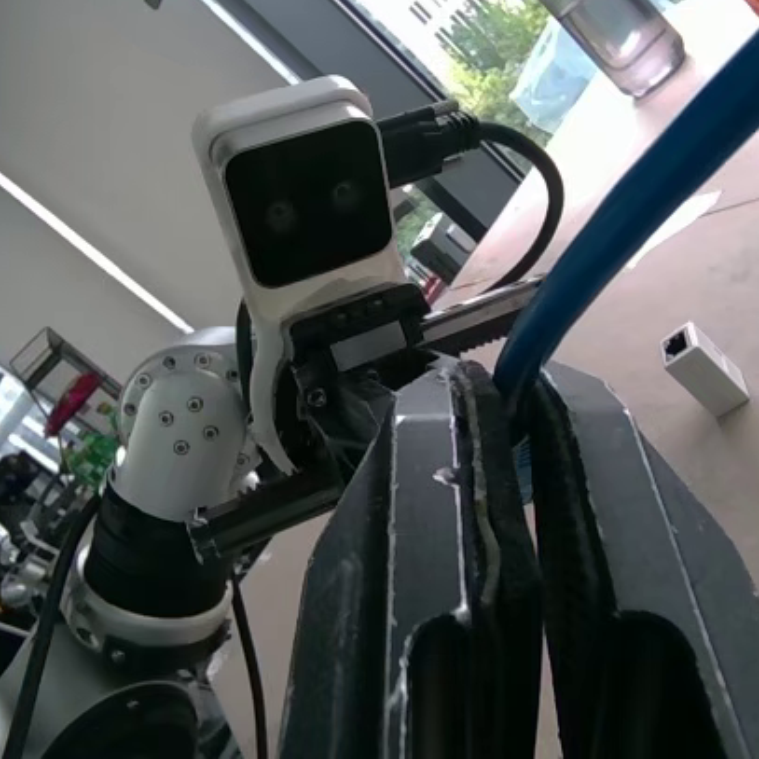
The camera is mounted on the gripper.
how long the white coupler at pixel (705, 370) in real life
Answer in millimeters. Just the number.
40
Estimate how far from the lens the white coupler at pixel (705, 370) is. Answer in millimeters. Just the number.
295
The white coupler at pixel (705, 370): how wide? Answer in millimeters. Just the number.
20
